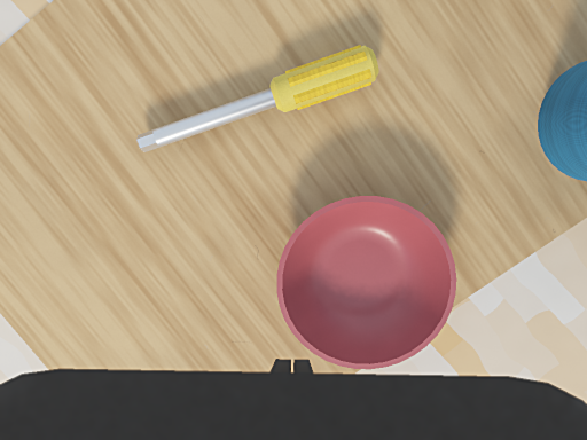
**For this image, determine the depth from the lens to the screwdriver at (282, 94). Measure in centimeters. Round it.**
25 centimetres

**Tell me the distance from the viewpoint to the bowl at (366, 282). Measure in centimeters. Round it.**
28 centimetres

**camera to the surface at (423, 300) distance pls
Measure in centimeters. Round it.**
27 centimetres

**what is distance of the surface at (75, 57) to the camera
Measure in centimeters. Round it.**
27 centimetres

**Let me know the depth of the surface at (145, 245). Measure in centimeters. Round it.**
28 centimetres

